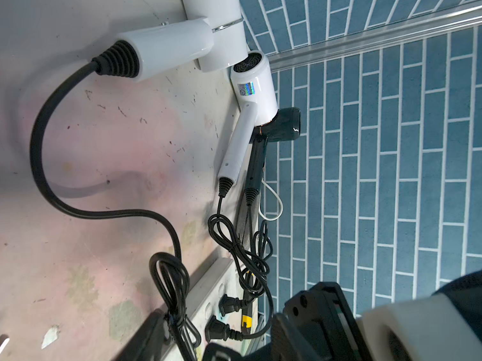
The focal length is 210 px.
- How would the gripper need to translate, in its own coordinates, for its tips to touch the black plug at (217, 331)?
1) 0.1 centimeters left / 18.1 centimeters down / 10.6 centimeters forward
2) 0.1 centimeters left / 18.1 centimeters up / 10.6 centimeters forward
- 1)
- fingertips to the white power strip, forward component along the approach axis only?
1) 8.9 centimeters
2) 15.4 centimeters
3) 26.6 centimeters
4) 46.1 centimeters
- 2)
